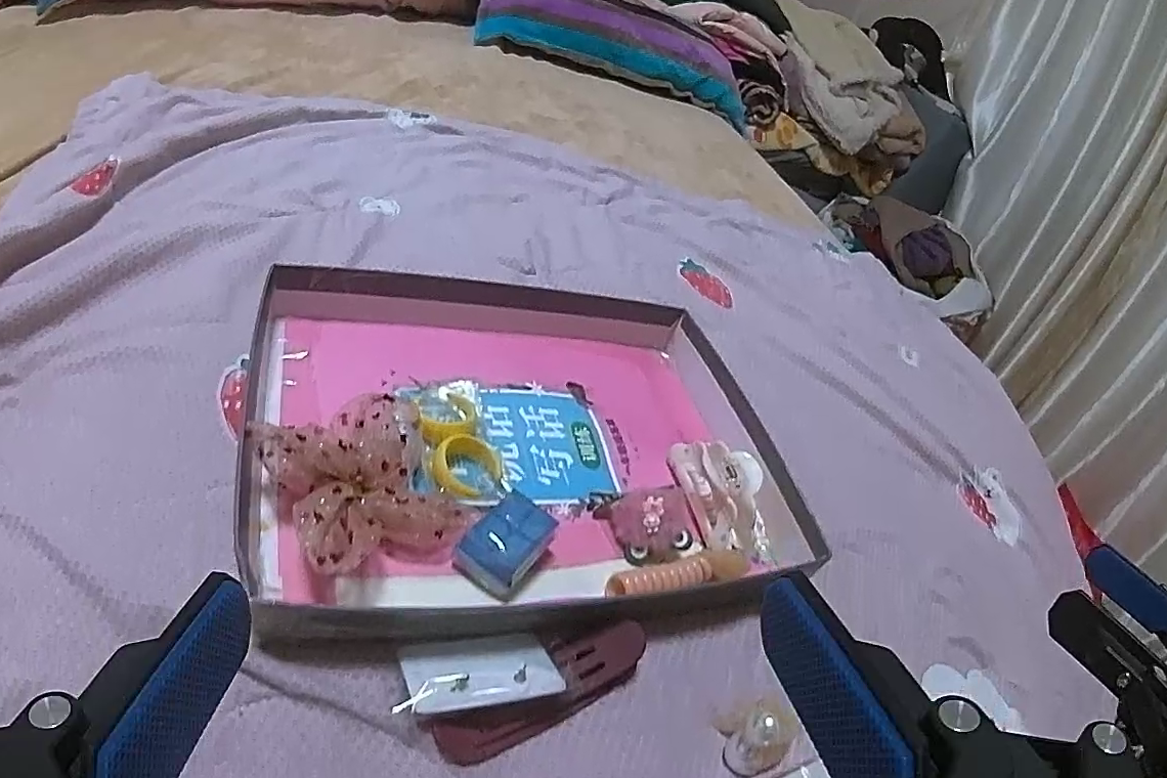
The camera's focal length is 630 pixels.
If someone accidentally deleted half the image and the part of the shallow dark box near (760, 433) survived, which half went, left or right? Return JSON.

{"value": "left"}

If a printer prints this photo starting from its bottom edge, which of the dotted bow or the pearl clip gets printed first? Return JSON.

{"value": "the pearl clip"}

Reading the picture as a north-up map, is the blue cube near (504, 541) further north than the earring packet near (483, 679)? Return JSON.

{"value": "yes"}

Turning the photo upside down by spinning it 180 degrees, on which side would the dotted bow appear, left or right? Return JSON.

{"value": "right"}

